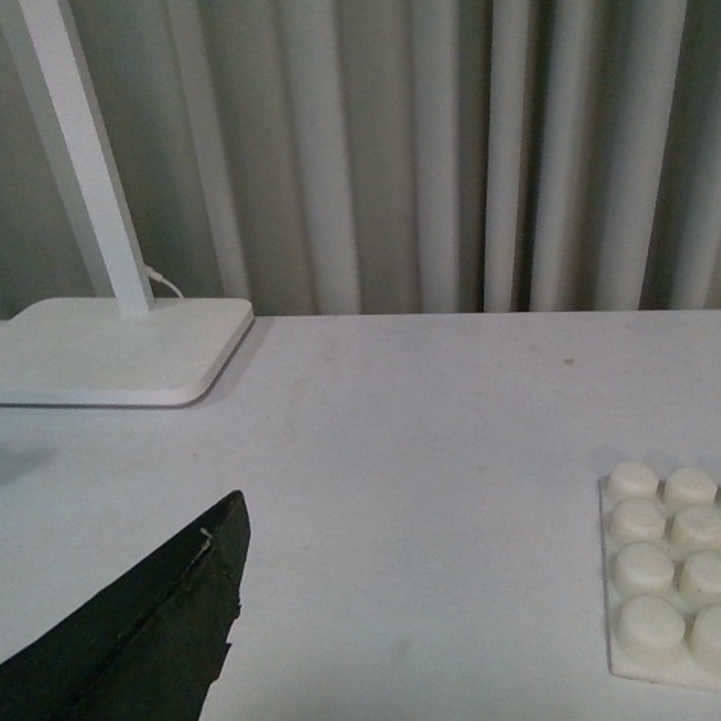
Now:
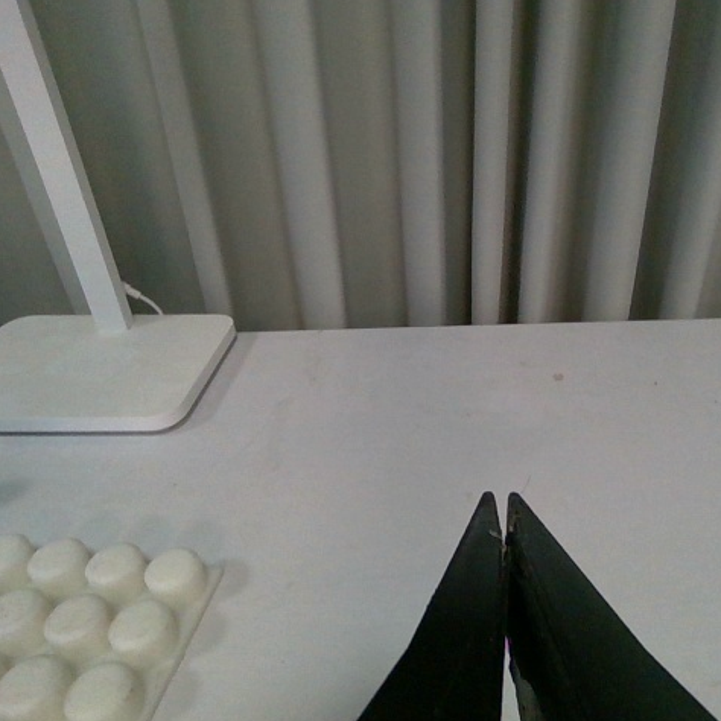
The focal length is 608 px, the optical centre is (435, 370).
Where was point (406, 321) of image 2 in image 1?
[420, 308]
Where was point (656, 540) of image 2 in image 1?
[662, 512]
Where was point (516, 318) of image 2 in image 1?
[527, 308]
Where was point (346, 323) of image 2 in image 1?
[360, 308]
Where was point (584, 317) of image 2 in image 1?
[595, 305]
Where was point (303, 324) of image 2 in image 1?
[319, 309]
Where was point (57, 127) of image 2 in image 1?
[87, 111]
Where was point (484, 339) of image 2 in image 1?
[496, 326]
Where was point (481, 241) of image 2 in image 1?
[494, 230]
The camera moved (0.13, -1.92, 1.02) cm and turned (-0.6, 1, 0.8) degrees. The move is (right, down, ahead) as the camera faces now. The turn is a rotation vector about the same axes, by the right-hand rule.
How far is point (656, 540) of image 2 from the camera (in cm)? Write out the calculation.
Match in image 1: (662, 512)
Lens distortion: small
Corrected for the turn = (662, 512) rotated by (0.6, -1, -0.8) degrees = (651, 501)
Disparity in y = 501 - 540 = -39 px
Pixels from centre = 501 - 370 = 131 px
Depth = (focal length * move down - pixels from centre * move ahead) / disparity = (608 * (-1.92) - 131 * 1.02) / (-39) = (-1167.36 - 133.62) / (-39) = -1300.98 / (-39) = 33.4 cm
